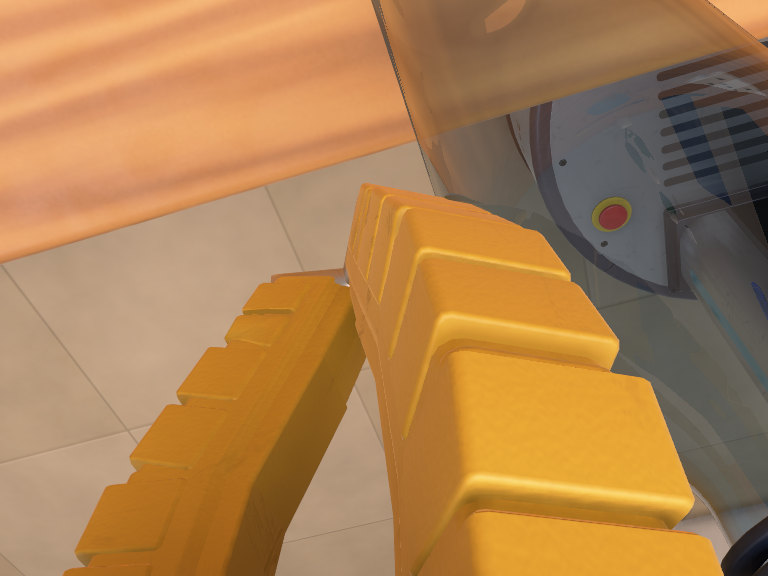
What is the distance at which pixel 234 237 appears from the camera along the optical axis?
1132 millimetres

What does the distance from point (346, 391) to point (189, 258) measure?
107.0 centimetres

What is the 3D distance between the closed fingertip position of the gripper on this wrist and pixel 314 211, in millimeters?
984

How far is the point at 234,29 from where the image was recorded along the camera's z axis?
0.792ft

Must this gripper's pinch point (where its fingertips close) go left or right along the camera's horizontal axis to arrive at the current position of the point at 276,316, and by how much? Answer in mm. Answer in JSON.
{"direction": "left", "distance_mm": 18}

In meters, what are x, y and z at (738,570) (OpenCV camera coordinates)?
(0.038, 0.031, 0.077)

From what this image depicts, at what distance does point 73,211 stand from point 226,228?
0.854 meters

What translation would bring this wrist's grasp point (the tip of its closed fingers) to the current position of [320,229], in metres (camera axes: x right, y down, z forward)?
(-0.099, -0.093, 0.991)

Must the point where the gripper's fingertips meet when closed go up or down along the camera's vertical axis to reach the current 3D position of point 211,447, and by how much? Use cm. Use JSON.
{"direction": "down", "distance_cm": 2.4}

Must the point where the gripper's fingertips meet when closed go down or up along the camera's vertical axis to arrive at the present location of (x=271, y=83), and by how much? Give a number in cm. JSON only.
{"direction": "up", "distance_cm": 7.3}

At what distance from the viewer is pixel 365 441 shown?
143.3 cm

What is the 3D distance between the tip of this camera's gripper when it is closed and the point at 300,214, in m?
0.987

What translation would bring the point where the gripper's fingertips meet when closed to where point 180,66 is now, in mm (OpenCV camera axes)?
(-69, -77, 106)

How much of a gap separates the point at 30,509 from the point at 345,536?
2.206 ft

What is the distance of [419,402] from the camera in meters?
0.063

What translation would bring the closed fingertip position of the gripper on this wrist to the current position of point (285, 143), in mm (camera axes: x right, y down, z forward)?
(-35, -54, 126)

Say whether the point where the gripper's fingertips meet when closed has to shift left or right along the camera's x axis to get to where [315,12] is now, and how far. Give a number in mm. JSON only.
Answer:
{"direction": "left", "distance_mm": 22}

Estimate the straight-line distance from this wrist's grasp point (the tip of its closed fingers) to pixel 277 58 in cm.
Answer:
13.8

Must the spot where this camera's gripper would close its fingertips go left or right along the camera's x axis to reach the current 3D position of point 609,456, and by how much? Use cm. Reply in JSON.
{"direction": "right", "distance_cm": 1.7}

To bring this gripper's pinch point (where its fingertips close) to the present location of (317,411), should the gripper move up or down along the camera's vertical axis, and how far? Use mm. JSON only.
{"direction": "down", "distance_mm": 20}
